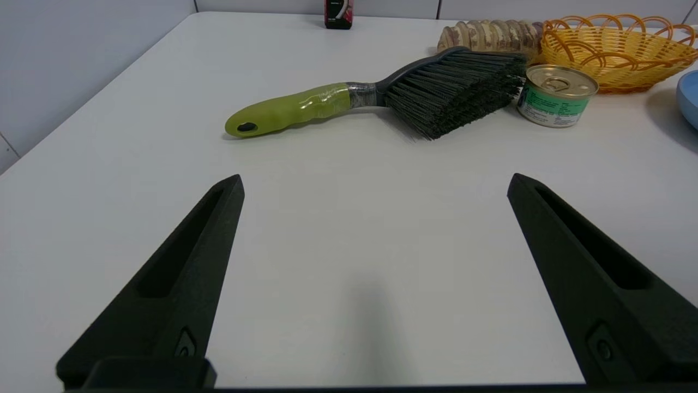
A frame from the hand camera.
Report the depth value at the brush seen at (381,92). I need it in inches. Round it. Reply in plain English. The brush seen at (381,92) has a depth from the camera of 13 in.
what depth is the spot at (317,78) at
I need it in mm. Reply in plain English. The range from the camera to the spot at (317,78) is 413 mm.
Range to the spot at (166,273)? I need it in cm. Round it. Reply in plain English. From the lens, the spot at (166,273) is about 8 cm away.
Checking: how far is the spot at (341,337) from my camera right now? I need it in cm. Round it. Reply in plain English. The spot at (341,337) lies at roughly 18 cm from the camera.
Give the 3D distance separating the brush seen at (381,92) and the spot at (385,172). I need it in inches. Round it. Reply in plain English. Between the brush seen at (381,92) and the spot at (385,172), the distance is 4 in.
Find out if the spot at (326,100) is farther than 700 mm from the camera no
